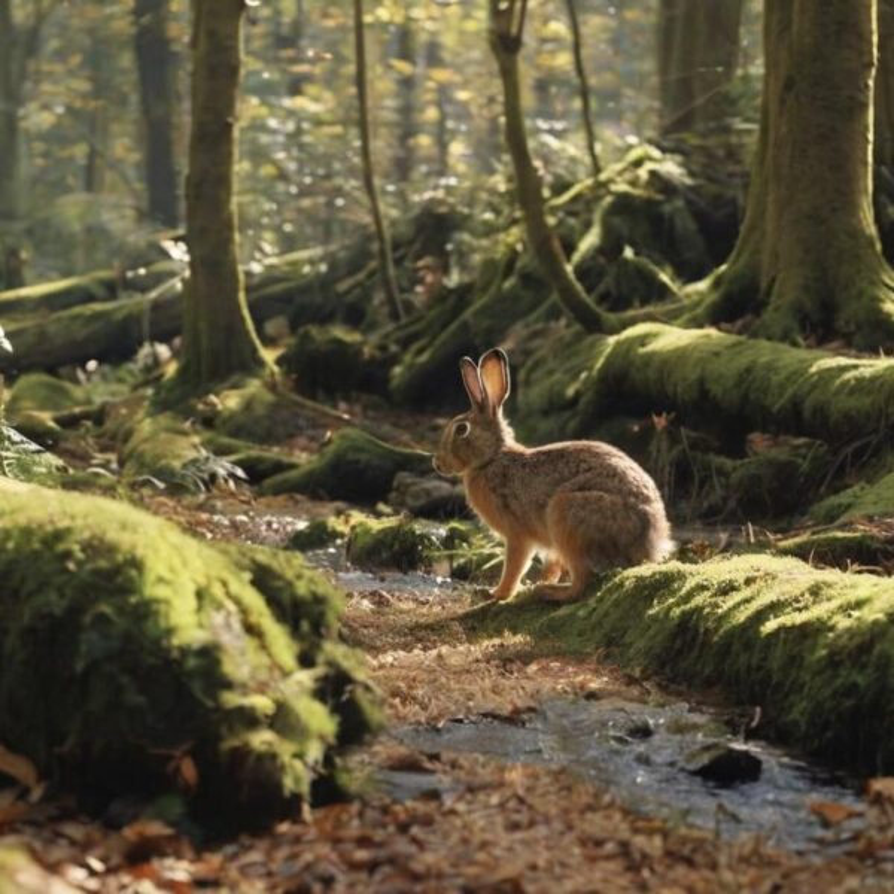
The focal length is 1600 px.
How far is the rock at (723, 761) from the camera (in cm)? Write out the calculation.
Edge pixels: (684, 761), (763, 768)
Physical size ≈ 27.7 cm
Size in pixels = √((763 − 684)² + (768 − 761)²) = 79 px
Distance = focal length × physical size ÷ size in pixels = 1600 × 27.7 ÷ 79 = 561.0 cm
